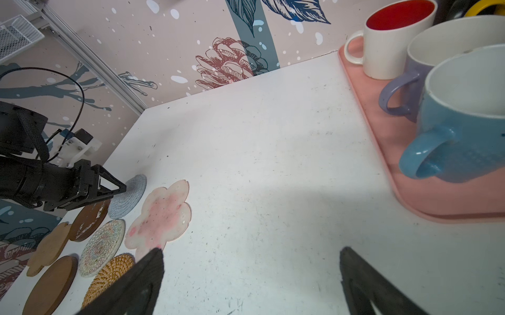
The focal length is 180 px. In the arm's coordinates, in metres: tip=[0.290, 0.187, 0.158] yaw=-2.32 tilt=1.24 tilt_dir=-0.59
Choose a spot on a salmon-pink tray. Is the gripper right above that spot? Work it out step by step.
Salmon-pink tray: pixel (426, 196)
Going straight down, the gripper lands at: (305, 291)
Gap right in the picture ≈ 0.148 m
Gap up in the picture ≈ 0.071 m
Picture right, in the arm's axes = (cos(yaw), sin(yaw)) = (cos(-2.32), sin(-2.32)) = (-0.681, -0.732)
Picture up, in the arm's axes = (-sin(yaw), cos(yaw)) = (0.732, -0.681)
Move = gap right * picture right + gap up * picture up = 0.148 * (-0.681, -0.732) + 0.071 * (0.732, -0.681) = (-0.049, -0.157) m
Goal = tip + move = (0.290, 0.187) + (-0.049, -0.157) = (0.241, 0.030) m
Length of the move = sqrt((-0.049)^2 + (-0.157)^2) = 0.164 m
Lined up (within 0.02 m)? 0.164 >= 0.02, so no
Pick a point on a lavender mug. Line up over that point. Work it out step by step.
Lavender mug: pixel (418, 73)
Going straight down, the gripper lands at: (305, 291)
Gap right in the picture ≈ 0.178 m
Gap up in the picture ≈ 0.168 m
Picture right, in the arm's axes = (cos(yaw), sin(yaw)) = (cos(-2.32), sin(-2.32)) = (-0.681, -0.732)
Picture up, in the arm's axes = (-sin(yaw), cos(yaw)) = (0.732, -0.681)
Move = gap right * picture right + gap up * picture up = 0.178 * (-0.681, -0.732) + 0.168 * (0.732, -0.681) = (0.002, -0.245) m
Goal = tip + move = (0.290, 0.187) + (0.002, -0.245) = (0.292, -0.058) m
Length of the move = sqrt(0.002^2 + (-0.245)^2) = 0.245 m
Already lined up (within 0.02 m)? 0.245 >= 0.02, so no
